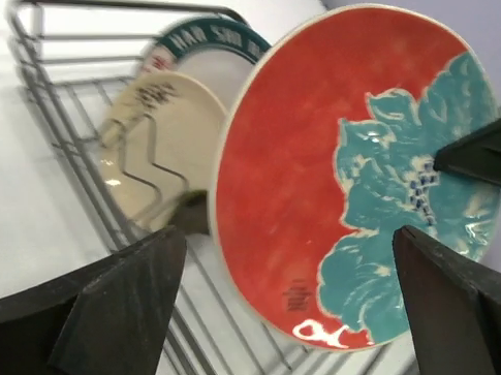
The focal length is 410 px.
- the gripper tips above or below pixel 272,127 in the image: below
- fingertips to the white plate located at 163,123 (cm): 25
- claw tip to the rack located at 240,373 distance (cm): 30
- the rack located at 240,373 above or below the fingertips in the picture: below
